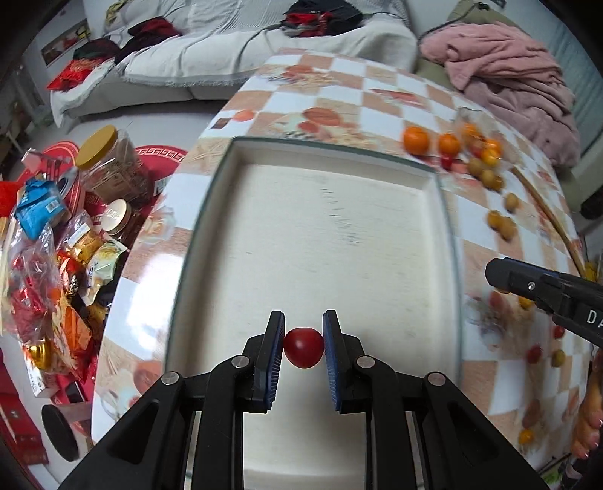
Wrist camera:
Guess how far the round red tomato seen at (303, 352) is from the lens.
Estimated at 109 mm.
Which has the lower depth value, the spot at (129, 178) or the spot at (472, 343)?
The spot at (472, 343) is the nearer one.
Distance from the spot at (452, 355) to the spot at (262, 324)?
About 150 mm.
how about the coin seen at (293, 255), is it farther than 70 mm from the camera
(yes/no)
This photo doesn't show any coin.
